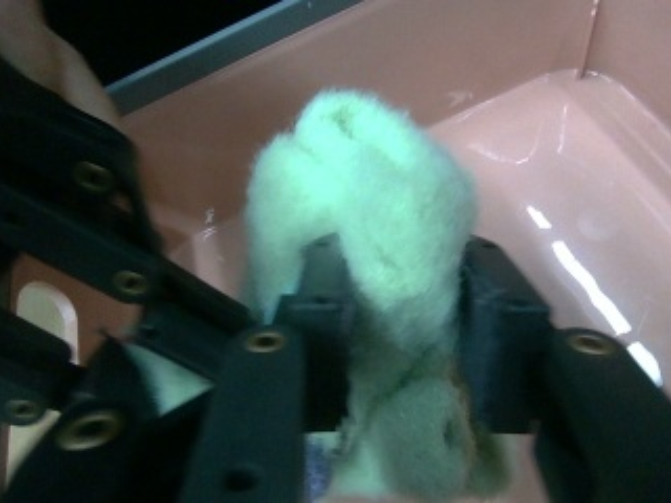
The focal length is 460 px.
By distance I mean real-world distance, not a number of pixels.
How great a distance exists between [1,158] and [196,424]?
2.28 inches

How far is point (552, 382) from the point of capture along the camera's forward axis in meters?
0.063

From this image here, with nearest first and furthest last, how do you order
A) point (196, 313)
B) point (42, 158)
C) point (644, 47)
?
point (42, 158) < point (196, 313) < point (644, 47)

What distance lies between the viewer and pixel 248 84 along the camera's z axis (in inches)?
7.17

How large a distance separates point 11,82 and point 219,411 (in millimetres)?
66

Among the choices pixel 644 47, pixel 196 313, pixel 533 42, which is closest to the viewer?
pixel 196 313

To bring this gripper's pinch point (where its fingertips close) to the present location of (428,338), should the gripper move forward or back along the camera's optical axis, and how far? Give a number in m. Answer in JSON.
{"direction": "back", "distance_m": 0.027}

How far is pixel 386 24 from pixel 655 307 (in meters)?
0.150

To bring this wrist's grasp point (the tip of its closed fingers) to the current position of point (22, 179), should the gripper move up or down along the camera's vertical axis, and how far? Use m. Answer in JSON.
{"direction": "up", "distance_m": 0.019}

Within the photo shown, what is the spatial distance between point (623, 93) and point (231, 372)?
22.4 cm

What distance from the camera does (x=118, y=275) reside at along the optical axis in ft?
0.314

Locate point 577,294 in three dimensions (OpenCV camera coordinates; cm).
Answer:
(9.5, 1.7, 17.4)

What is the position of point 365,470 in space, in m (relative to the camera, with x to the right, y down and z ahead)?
(0.006, 0.041, 0.086)

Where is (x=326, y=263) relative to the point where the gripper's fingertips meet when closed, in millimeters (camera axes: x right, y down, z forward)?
(-16, -4, -29)

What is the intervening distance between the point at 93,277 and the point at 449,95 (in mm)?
179

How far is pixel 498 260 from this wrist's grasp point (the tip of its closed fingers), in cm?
3.1

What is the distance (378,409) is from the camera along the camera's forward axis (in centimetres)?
8.6

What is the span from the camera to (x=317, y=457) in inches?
3.47

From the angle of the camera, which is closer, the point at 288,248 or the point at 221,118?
the point at 288,248

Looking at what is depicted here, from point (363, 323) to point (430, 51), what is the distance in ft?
0.504

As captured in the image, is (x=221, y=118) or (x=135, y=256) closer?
(x=135, y=256)

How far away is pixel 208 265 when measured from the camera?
0.229m

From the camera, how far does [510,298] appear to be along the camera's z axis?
0.072 m

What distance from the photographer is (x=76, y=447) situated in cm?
5.3

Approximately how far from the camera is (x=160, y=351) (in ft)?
0.288

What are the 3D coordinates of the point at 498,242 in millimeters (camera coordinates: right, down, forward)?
(70, -4, 192)

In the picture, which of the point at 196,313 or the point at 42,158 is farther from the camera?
the point at 196,313
